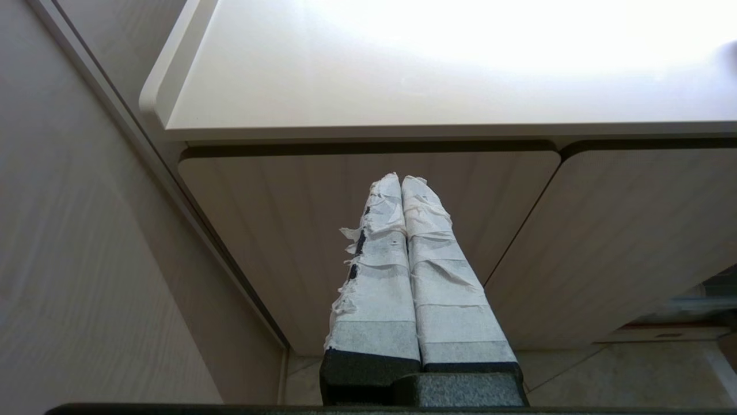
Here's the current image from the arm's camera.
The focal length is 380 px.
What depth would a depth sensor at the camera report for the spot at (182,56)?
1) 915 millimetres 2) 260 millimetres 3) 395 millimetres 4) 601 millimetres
3

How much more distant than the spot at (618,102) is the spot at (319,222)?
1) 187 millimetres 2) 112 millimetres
2

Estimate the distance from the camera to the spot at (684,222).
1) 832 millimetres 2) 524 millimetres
2

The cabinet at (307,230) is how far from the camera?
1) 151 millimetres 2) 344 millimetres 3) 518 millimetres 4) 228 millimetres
3

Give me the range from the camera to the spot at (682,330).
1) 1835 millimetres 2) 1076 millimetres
2

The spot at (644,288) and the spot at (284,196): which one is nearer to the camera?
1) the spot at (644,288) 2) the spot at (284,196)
2

